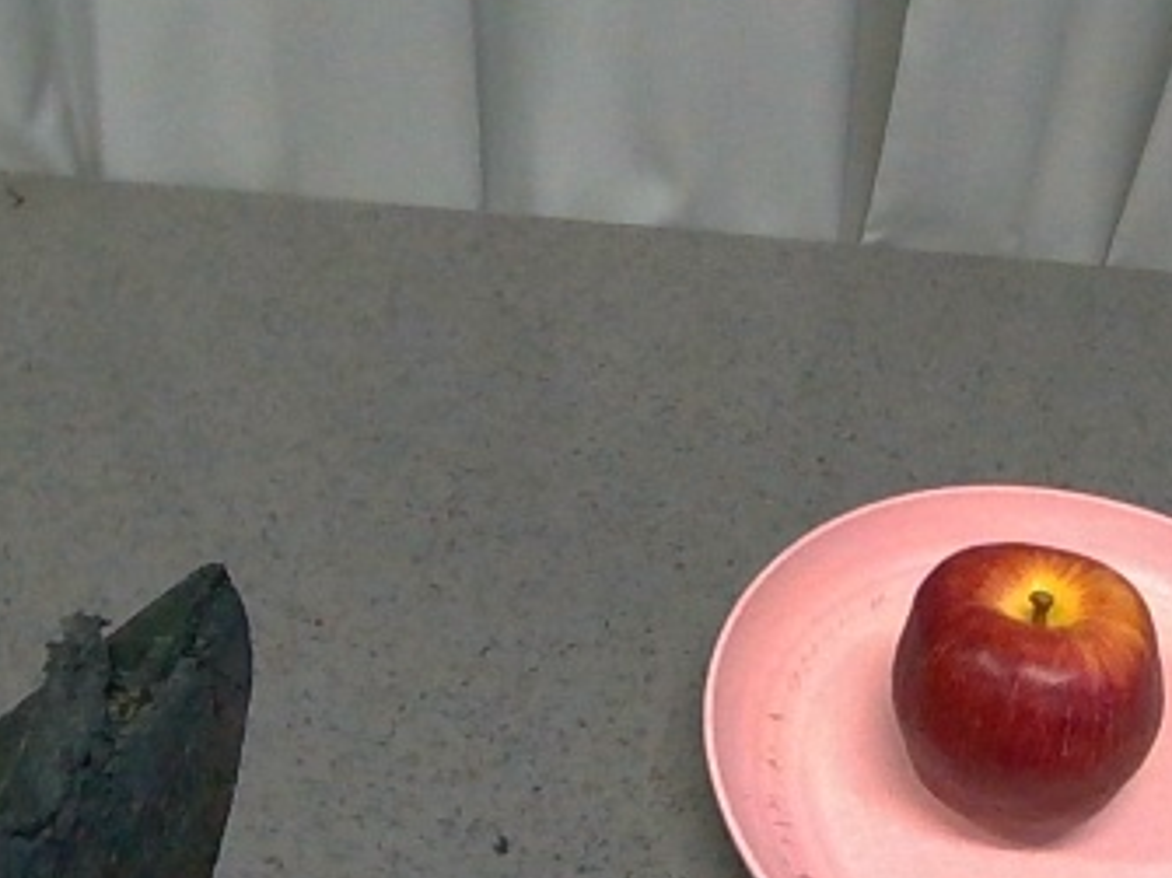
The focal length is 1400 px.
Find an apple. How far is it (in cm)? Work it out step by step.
Position in the image: (1026, 666)
Edge pixels: (1028, 543), (1028, 837)
Size in pixels = 837 - 543 = 294 px
Real size ≈ 8.4 cm
Distance from the camera = focal length * real size / size in pixels = 1400 * 8.4 / 294 = 40.0 cm
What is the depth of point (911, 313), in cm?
67.6
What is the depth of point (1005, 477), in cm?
57.3
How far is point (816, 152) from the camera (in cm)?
70.3
